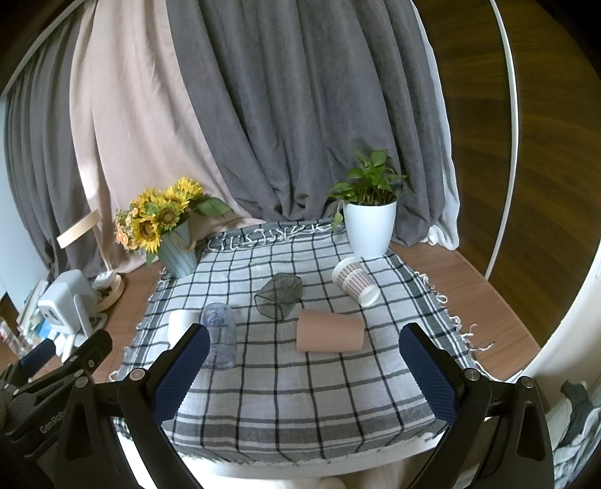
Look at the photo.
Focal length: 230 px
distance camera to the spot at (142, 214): 45.5 cm.
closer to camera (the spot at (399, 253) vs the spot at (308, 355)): The spot at (308, 355).
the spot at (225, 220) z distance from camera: 72.6 cm.
